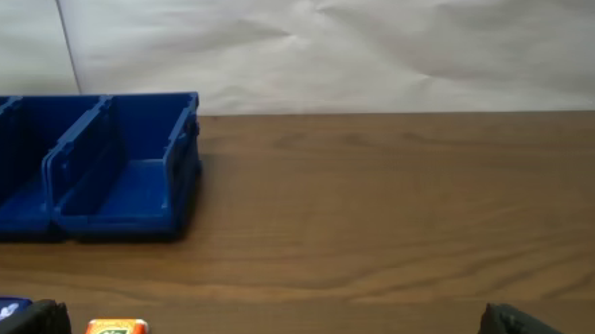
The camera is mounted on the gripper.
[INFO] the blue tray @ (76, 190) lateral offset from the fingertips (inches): left 7.1
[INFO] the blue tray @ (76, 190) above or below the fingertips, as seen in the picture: above
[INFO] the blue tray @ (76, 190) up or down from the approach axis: down
